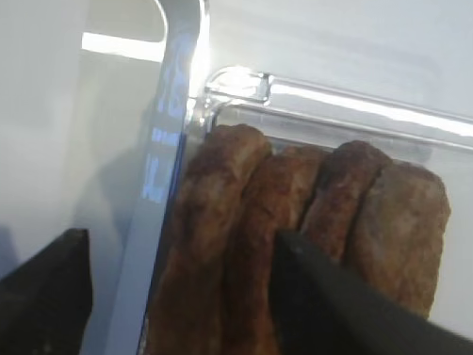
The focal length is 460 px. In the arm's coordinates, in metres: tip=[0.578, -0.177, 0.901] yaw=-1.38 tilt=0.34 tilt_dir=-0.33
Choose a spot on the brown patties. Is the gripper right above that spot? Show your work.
Brown patties: pixel (257, 241)
Where the gripper would land: (182, 263)
Offset right in the picture ~ 0.024 m
Offset up in the picture ~ 0.003 m
Picture right, in the arm's axes = (cos(yaw), sin(yaw)) = (cos(-1.38), sin(-1.38)) = (0.190, -0.982)
Picture up, in the arm's axes = (-sin(yaw), cos(yaw)) = (0.982, 0.190)
Move = offset right * picture right + offset up * picture up = 0.024 * (0.190, -0.982) + 0.003 * (0.982, 0.190) = (0.008, -0.023) m
Goal = tip + move = (0.578, -0.177) + (0.008, -0.023) = (0.586, -0.200) m
Distance to move = sqrt(0.008**2 + (-0.023)**2) = 0.024 m
Lined up (within 0.02 m)? 0.024 >= 0.02, so no
